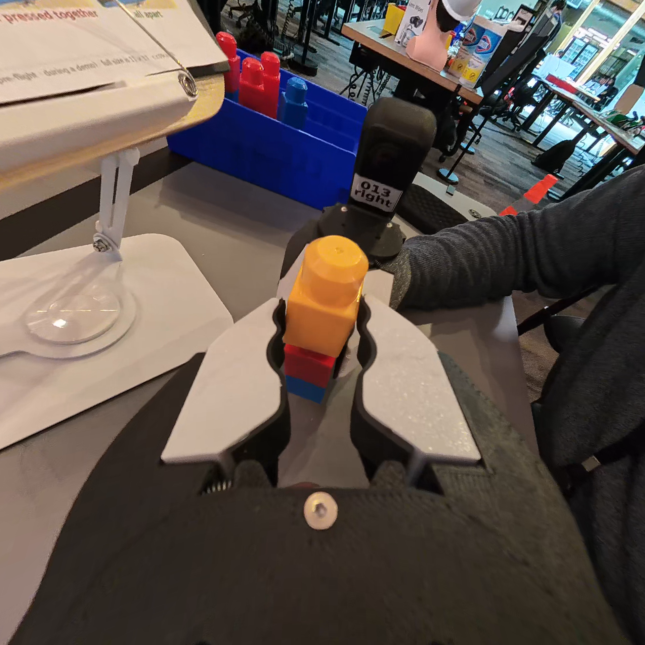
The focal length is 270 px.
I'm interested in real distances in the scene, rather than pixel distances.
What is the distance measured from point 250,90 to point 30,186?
282 millimetres

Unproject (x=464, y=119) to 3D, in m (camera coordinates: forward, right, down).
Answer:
(1.883, 0.988, -1.411)

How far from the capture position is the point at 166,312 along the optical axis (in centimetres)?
26.5

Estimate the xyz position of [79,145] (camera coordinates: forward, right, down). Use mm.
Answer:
(130, -116, -85)

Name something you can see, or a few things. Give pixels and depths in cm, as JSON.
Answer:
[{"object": "stand", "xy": [111, 206], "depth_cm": 23.0}]

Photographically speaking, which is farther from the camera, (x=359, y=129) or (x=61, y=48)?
(x=359, y=129)

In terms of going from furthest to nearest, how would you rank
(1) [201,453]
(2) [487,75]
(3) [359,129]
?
1. (2) [487,75]
2. (3) [359,129]
3. (1) [201,453]

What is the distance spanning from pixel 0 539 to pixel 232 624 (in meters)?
0.231

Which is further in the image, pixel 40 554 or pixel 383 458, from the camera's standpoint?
pixel 40 554

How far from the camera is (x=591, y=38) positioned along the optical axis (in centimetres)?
448.9

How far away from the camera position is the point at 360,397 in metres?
0.075

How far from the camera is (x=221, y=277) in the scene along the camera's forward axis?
0.311 metres

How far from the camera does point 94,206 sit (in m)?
0.314

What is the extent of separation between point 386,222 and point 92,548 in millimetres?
245

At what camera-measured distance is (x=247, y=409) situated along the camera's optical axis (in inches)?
2.84

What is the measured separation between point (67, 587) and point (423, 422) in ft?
0.242

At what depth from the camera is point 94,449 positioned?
19.4 centimetres

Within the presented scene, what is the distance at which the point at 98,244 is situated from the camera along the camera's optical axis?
0.257 meters
